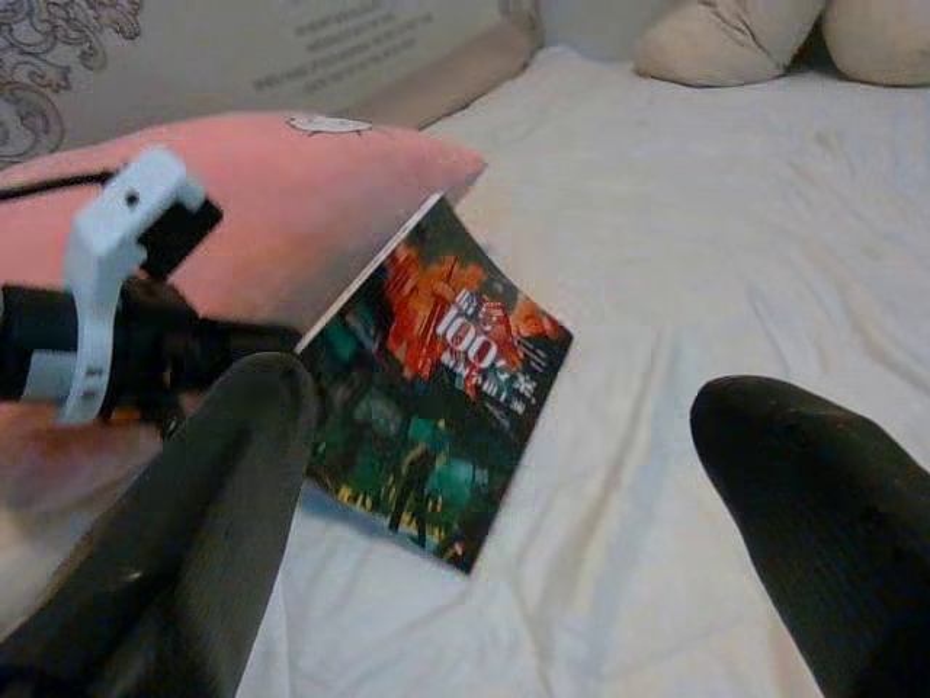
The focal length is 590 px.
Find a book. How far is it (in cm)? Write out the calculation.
Position in the image: (433, 362)
Edges: (329, 312), (531, 432)
Apparent size = √((531 − 329)² + (432 − 312)²) = 235 px
Physical size ≈ 14.0 cm
Distance = focal length × physical size / apparent size = 590 × 14.0 / 235 = 35.1 cm
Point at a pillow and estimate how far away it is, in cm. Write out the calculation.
Position in the image: (708, 42)
Edges: (638, 42), (802, 42)
Apparent size = 802 − 638 = 164 px
Physical size ≈ 24.5 cm
Distance = focal length × physical size / apparent size = 590 × 24.5 / 164 = 88.1 cm
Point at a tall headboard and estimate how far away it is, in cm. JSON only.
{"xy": [95, 71], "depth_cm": 50.5}
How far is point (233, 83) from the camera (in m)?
0.62
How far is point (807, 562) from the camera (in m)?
0.07
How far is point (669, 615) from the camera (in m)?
0.27
